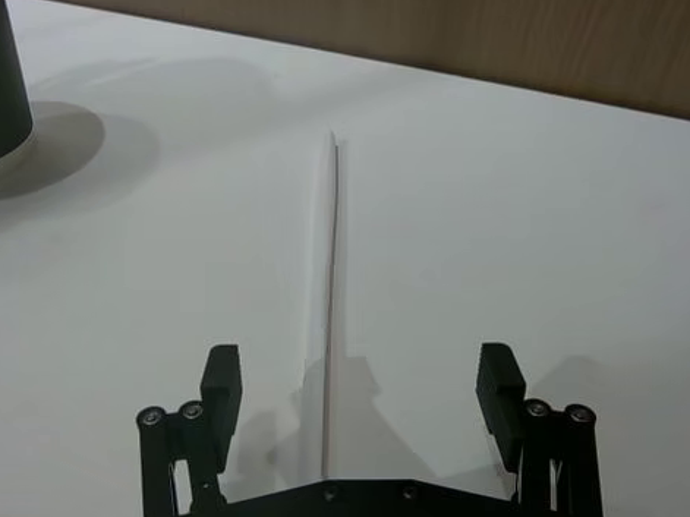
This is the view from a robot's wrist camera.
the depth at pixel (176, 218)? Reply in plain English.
Approximately 11.2 inches.
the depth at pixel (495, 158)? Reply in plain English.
Approximately 12.9 inches.
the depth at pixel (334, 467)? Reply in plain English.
Approximately 8.0 inches.
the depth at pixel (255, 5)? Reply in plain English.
Approximately 16.2 inches.
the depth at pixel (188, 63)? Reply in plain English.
Approximately 15.3 inches.
